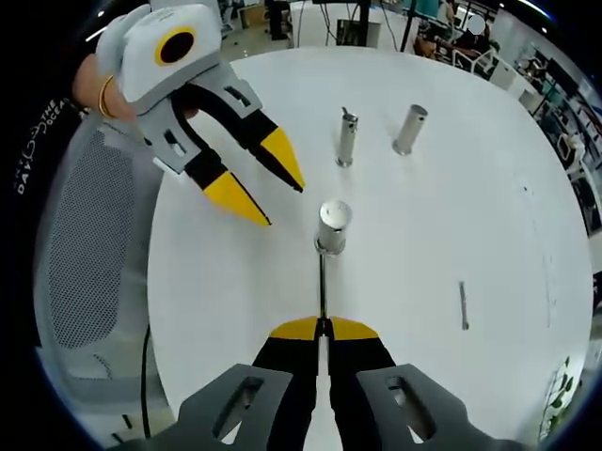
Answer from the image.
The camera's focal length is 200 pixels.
Input: Is distance camera to the spot at x=271, y=178 smaller than 10 cm? Answer in JSON.
Output: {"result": false}
Input: Determine the distance from the spot at x=161, y=263 to the spot at x=417, y=365. [centimeters] Answer in JSON.
Output: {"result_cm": 28.4}
Input: Measure the spot at x=296, y=270 to the spot at x=244, y=236, straight line. [centimeters] Answer in JSON.
Output: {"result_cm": 6.1}
